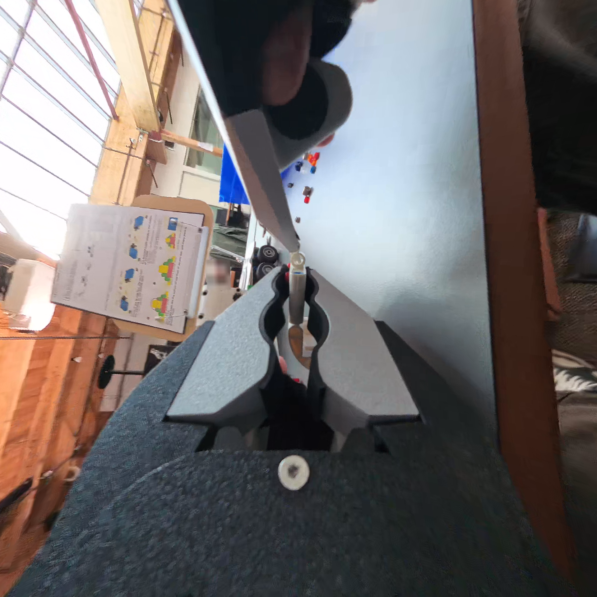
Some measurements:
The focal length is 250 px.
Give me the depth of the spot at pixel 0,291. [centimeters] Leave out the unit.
256
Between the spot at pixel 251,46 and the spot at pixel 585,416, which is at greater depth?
spot at pixel 585,416
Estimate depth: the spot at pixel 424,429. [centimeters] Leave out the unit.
6
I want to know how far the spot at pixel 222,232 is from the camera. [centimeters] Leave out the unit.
397
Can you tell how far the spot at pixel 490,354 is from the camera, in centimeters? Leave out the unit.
8
